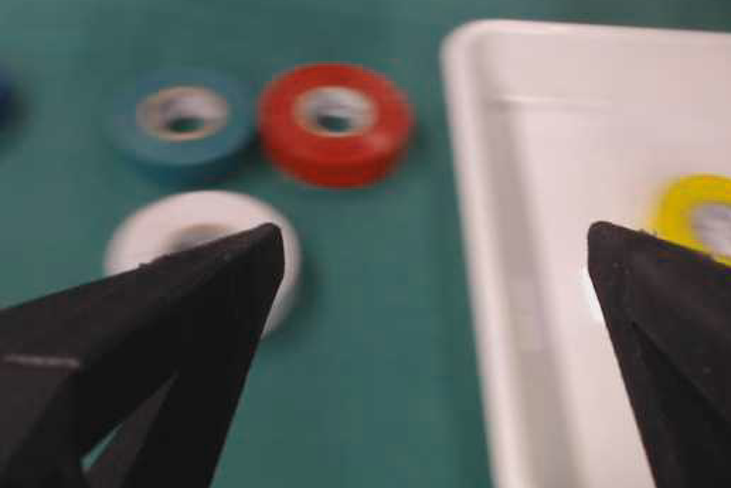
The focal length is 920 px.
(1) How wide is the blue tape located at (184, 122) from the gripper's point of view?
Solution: About 2.7 inches, judging by the image.
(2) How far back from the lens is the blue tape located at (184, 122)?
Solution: About 18.2 inches.
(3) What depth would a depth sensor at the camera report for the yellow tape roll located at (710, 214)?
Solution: The depth is 17.7 inches.
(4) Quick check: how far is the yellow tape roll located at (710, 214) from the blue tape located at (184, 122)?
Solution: About 10.4 inches.
